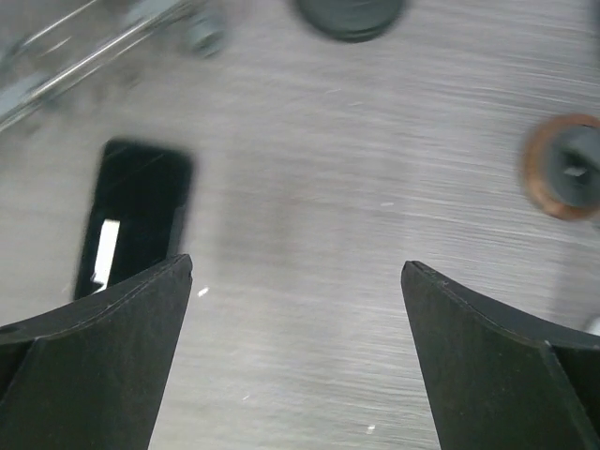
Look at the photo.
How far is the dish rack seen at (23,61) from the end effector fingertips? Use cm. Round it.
28 cm.

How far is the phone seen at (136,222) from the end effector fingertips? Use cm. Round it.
20 cm.

